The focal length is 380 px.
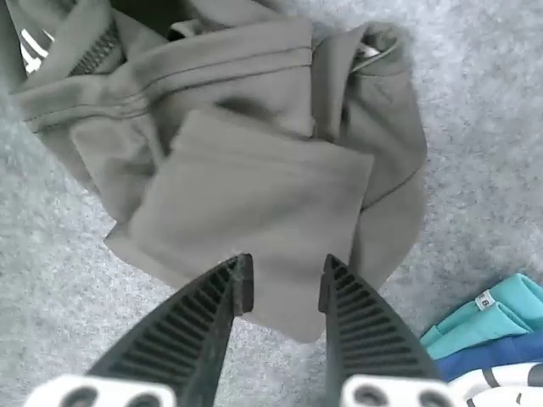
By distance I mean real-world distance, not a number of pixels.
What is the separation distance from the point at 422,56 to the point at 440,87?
0.02 meters

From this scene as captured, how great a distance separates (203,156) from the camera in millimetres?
195

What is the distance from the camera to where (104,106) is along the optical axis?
19.3cm

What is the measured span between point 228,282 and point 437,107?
6.38 inches

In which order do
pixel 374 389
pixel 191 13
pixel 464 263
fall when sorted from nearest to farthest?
1. pixel 374 389
2. pixel 191 13
3. pixel 464 263

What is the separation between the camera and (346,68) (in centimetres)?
19.5

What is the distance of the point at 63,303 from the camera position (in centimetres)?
23.6

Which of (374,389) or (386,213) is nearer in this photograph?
(374,389)

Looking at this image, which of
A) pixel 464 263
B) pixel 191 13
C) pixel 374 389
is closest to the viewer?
pixel 374 389

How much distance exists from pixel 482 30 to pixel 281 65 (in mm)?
109

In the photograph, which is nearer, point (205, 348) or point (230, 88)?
point (205, 348)

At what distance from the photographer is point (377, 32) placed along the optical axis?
200 millimetres

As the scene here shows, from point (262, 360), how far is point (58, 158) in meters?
0.17

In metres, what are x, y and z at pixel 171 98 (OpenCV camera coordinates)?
(-0.050, -0.052, 0.198)

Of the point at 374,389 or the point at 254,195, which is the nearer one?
the point at 374,389

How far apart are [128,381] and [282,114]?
6.02 inches

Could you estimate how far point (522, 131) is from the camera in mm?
220

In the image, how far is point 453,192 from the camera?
0.23 meters

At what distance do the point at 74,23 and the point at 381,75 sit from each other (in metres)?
0.16

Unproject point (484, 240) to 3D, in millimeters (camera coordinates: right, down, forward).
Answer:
(131, 24, 234)

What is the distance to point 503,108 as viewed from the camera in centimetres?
21.6

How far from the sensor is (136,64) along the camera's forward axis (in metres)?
0.18

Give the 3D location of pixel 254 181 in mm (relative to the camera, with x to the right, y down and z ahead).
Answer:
(-8, -10, 198)
